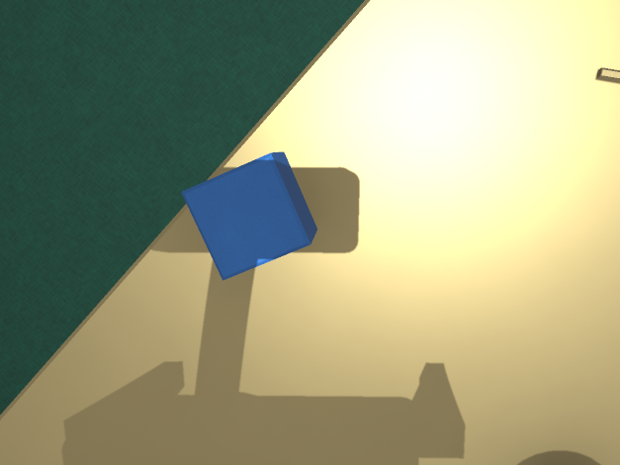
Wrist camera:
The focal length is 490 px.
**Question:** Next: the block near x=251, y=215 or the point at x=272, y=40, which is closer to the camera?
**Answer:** the block near x=251, y=215

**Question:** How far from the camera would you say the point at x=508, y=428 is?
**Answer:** 220 mm

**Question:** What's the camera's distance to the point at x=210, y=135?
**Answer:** 1052 mm

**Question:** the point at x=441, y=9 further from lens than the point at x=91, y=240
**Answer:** no

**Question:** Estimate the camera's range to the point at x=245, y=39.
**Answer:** 1011 mm

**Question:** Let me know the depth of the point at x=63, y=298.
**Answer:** 1148 mm

